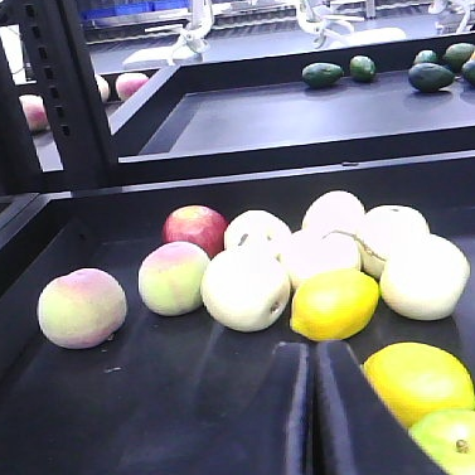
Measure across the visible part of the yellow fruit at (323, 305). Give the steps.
Actual size ≈ 8.2 cm
Edges: (291, 309), (377, 300)
Size in the image = √((377 - 291)² + (309 - 300)²) = 86 px
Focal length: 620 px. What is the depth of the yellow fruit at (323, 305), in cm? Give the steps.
Depth = focal length × actual size / size in the image = 620 × 8.2 / 86 = 59.1 cm
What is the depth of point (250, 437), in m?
0.08
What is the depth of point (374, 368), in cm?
46.7
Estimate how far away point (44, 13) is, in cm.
75.6
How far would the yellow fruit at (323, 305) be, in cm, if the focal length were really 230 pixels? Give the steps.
Depth = focal length × actual size / size in the image = 230 × 8.2 / 86 = 21.9 cm
